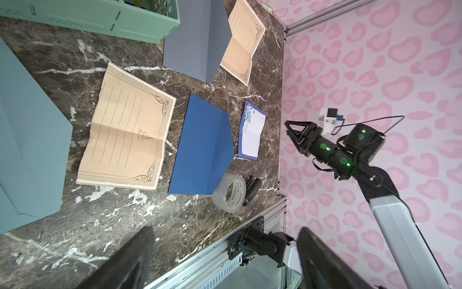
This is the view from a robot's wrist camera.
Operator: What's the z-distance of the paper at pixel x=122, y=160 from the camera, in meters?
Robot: About 0.279 m.
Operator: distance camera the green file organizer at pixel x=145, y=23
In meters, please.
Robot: Depth: 0.244 m.
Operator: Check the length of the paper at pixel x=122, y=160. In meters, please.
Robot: close to 0.182 m
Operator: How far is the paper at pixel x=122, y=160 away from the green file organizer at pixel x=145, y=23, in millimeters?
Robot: About 207 mm apart.
